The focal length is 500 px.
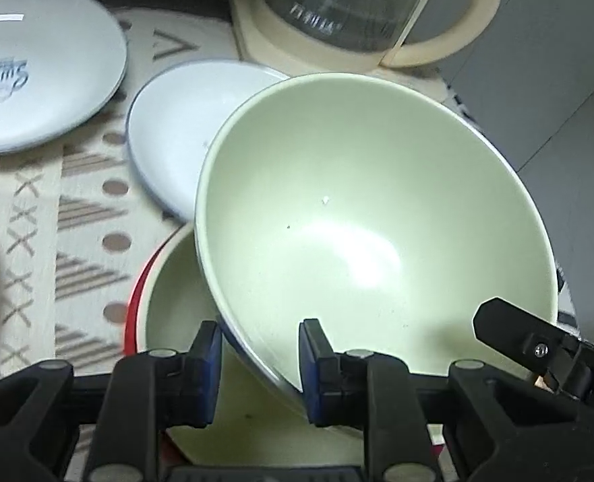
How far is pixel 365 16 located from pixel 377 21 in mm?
13

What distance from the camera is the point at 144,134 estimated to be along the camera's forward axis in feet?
1.10

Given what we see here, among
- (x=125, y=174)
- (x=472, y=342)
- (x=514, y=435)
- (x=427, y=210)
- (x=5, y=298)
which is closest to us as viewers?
(x=514, y=435)

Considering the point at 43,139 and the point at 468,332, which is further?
the point at 43,139

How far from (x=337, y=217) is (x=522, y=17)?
0.67 metres

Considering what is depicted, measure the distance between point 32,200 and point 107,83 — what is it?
0.10 m

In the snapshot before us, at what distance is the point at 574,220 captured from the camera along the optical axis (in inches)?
39.04

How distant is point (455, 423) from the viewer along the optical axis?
0.10 metres

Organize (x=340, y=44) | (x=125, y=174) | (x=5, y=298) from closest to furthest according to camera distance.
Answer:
(x=5, y=298) < (x=125, y=174) < (x=340, y=44)

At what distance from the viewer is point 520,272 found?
20.7 centimetres

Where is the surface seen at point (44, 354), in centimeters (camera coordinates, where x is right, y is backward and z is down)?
(-14.1, -25.4, 6.6)

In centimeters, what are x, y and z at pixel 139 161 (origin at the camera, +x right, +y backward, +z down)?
(-10.3, -31.7, -5.2)

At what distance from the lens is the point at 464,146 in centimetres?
21.7

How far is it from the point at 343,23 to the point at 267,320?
0.30 meters

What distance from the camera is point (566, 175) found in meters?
1.01

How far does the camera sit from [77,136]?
0.34 meters

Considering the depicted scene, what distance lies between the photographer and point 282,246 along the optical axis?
21.6 cm

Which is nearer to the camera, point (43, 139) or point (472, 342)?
point (472, 342)

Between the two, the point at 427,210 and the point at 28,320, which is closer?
the point at 427,210

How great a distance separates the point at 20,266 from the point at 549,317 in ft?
0.93

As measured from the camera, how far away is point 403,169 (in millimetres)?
229

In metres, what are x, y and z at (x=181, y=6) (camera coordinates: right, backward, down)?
(-0.114, -0.455, -0.235)

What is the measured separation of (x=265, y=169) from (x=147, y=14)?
0.32 m
